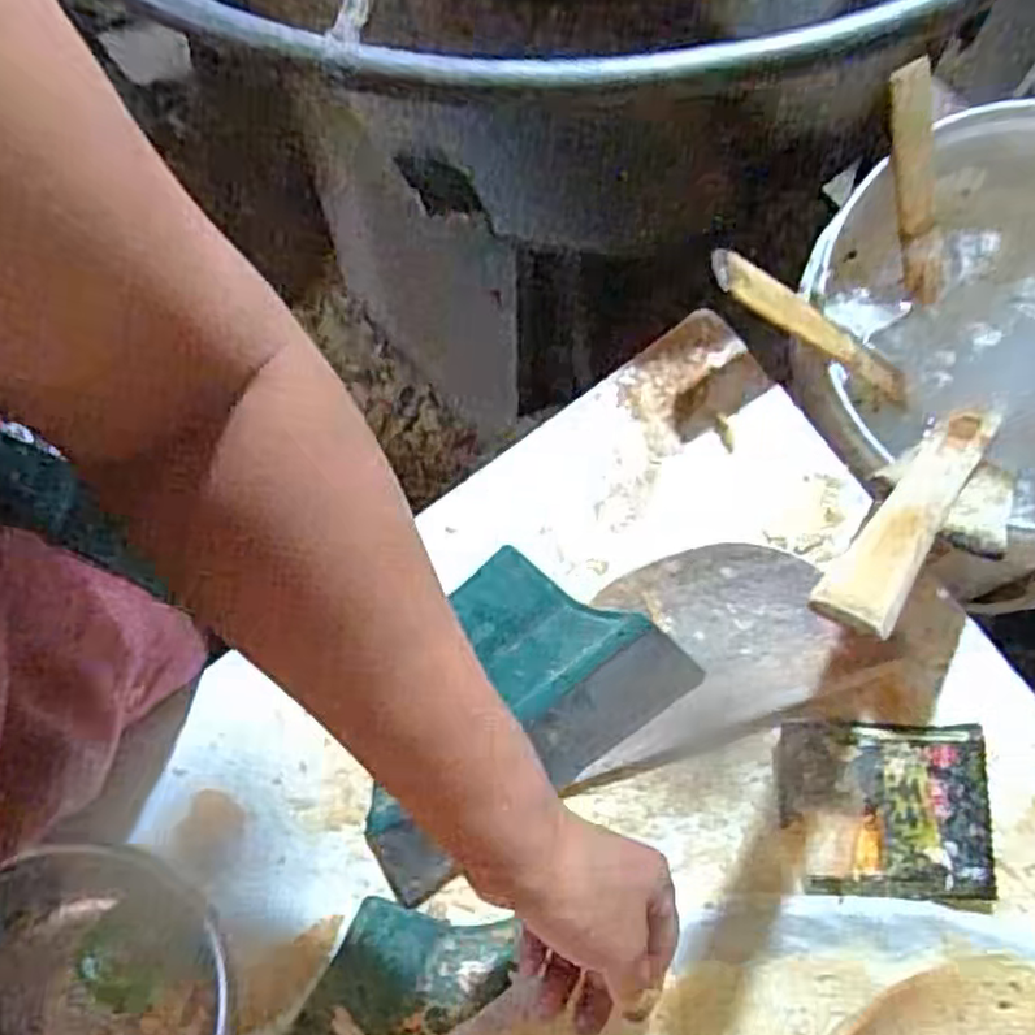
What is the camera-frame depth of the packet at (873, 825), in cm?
52.4
